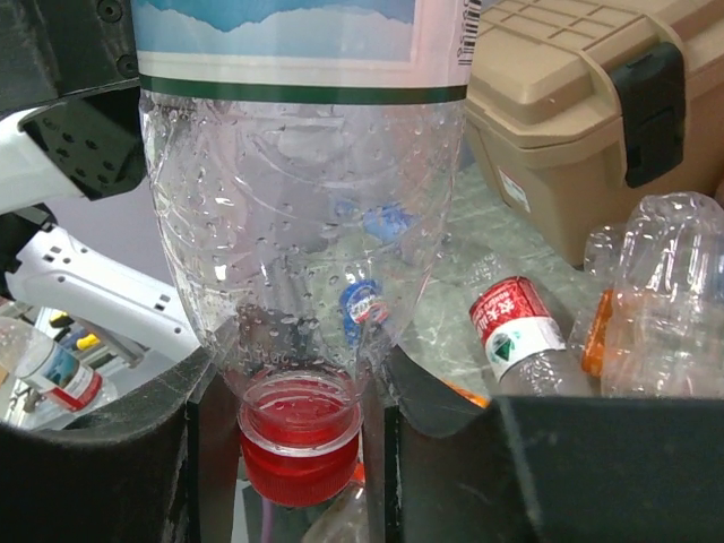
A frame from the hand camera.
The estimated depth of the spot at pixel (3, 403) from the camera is 104.1 inches.
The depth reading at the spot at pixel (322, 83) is 2.7 inches.
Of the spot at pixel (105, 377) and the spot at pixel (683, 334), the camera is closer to the spot at pixel (683, 334).
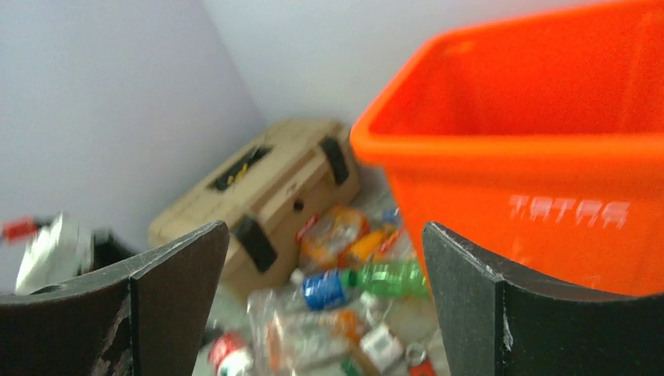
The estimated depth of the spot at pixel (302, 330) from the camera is 22.3 inches.
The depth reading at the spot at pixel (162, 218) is 26.4 inches.
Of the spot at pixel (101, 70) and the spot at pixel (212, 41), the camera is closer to the spot at pixel (101, 70).
